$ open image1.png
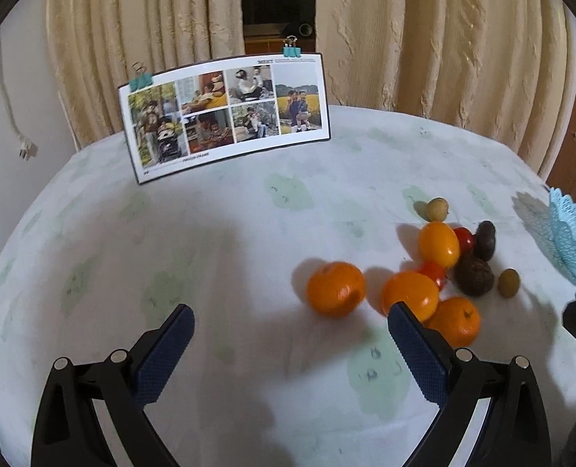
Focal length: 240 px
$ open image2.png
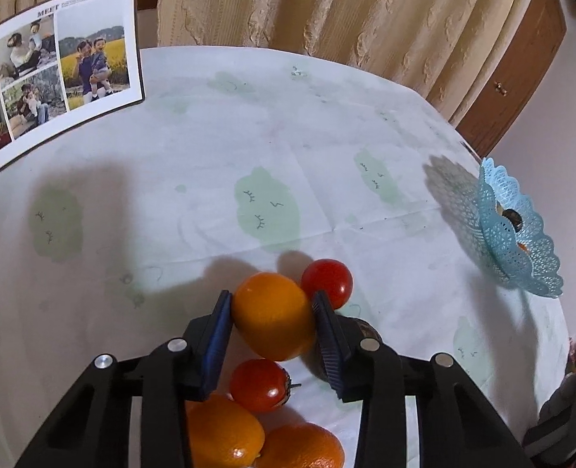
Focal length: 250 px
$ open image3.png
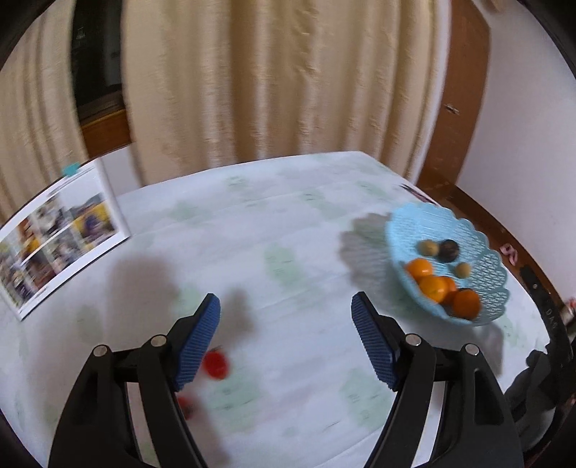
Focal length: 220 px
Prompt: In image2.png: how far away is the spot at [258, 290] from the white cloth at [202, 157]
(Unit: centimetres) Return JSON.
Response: {"result_cm": 12.5}

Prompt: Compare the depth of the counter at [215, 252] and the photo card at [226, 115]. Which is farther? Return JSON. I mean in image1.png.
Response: {"result": "photo card"}

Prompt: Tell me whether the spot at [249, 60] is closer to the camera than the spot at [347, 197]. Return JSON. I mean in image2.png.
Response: {"result": false}

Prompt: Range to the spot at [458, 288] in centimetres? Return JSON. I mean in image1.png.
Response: {"result_cm": 16.6}

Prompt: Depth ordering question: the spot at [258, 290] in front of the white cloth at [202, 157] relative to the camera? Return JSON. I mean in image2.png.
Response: {"result": true}

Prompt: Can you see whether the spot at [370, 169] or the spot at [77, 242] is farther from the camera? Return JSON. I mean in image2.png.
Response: {"result": "spot at [370, 169]"}

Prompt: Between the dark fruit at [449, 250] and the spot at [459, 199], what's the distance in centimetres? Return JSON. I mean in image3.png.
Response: {"result_cm": 237.3}

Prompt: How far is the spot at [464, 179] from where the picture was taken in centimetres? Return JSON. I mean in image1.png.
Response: {"result_cm": 29.1}

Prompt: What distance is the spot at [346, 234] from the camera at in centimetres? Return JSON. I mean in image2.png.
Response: {"result_cm": 18.1}

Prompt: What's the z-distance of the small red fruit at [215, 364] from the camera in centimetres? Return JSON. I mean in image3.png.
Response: {"result_cm": 17.1}

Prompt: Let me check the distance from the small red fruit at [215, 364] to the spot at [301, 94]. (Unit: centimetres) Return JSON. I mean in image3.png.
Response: {"result_cm": 66.8}

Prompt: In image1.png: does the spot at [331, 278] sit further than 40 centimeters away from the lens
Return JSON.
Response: {"result": false}

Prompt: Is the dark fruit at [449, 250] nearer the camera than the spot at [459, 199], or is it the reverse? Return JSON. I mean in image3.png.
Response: {"result": "dark fruit at [449, 250]"}

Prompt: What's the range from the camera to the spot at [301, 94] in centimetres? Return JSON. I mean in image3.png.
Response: {"result_cm": 55.3}

